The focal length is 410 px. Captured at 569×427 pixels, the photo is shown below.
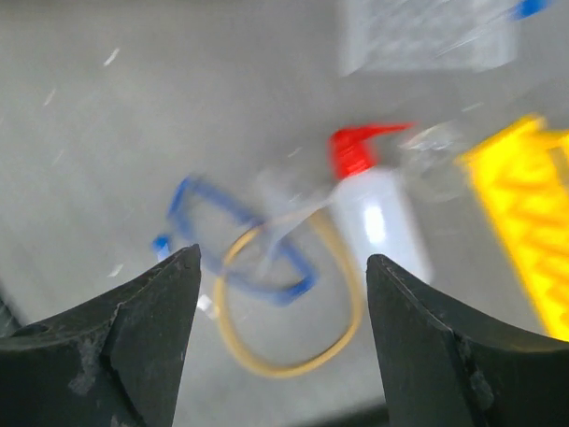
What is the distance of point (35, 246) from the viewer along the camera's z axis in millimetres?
361

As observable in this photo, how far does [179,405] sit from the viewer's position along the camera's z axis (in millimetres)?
396

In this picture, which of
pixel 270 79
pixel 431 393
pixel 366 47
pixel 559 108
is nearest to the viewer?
pixel 431 393

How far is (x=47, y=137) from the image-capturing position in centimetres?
34.6

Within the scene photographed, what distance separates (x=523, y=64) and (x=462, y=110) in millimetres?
70

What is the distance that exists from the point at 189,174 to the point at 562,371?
340 mm

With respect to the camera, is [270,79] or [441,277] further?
[441,277]

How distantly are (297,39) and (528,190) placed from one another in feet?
0.776

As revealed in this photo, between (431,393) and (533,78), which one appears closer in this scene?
(431,393)

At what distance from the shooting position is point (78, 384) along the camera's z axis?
64mm

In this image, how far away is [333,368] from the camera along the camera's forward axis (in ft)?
1.319

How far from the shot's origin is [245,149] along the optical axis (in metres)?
0.360

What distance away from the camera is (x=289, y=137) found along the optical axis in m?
0.361

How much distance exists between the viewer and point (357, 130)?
335 mm

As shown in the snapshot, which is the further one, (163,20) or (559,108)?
(559,108)

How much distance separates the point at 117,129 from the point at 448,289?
1.129ft

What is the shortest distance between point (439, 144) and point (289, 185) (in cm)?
14.5

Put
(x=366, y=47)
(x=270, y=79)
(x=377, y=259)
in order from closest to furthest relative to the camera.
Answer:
(x=377, y=259), (x=366, y=47), (x=270, y=79)

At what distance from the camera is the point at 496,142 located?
0.361 meters

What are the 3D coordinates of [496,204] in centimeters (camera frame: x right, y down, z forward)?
(19.8, -0.9, 37.2)

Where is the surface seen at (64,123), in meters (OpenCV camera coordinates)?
(-0.187, -0.077, 0.345)

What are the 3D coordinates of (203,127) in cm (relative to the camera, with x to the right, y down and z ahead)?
(-7.1, -7.5, 35.4)

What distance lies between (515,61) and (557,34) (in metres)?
0.046
